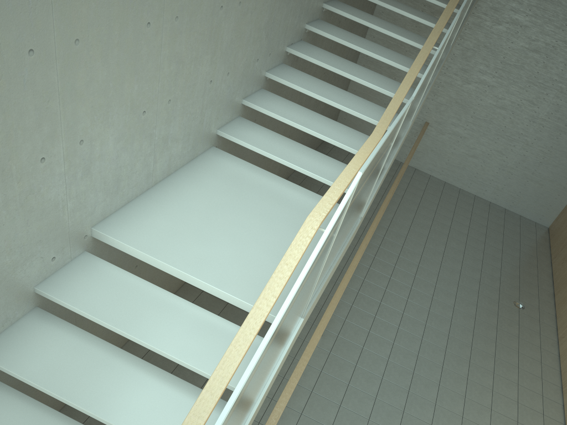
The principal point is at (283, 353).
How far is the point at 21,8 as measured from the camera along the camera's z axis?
197 cm

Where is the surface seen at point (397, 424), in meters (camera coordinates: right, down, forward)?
(1.17, 0.73, 4.85)

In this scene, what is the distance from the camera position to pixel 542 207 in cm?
909

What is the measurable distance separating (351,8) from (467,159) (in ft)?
14.2

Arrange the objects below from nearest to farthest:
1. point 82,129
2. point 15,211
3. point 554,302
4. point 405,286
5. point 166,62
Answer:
1. point 15,211
2. point 82,129
3. point 166,62
4. point 405,286
5. point 554,302

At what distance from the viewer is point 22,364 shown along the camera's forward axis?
2694 millimetres

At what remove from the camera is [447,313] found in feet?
21.0

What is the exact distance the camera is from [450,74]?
8284 mm

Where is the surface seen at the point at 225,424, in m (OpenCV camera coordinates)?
(-0.22, 0.28, 1.81)

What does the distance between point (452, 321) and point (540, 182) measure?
4.55m

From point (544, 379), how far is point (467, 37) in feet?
19.5

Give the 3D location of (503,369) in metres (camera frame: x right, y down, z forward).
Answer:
(2.76, 0.21, 5.91)

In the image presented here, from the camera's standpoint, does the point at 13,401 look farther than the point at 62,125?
Yes

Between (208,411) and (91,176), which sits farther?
(91,176)

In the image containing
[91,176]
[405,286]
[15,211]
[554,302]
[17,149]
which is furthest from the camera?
[554,302]

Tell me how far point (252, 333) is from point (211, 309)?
127 inches

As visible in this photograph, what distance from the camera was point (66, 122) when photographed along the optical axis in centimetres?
251

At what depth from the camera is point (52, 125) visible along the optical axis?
2425 millimetres

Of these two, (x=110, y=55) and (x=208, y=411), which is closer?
(x=208, y=411)

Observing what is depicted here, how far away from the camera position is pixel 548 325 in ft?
22.6

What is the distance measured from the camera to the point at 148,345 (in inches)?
111

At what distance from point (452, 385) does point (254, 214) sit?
3137 mm

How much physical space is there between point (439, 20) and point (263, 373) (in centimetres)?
411
